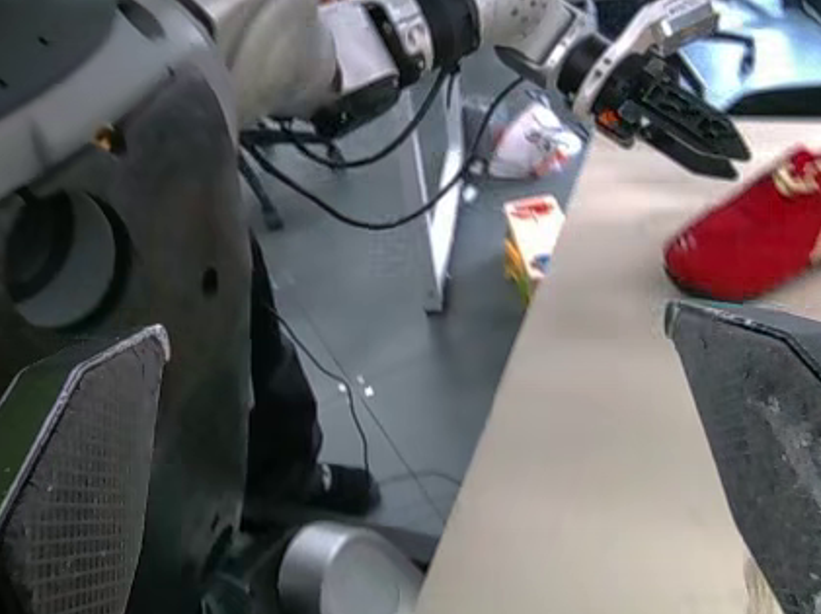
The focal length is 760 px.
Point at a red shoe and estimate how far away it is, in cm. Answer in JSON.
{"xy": [818, 209], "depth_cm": 45.7}
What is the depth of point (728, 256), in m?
0.469
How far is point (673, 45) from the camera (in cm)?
52.9
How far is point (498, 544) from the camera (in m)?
0.381
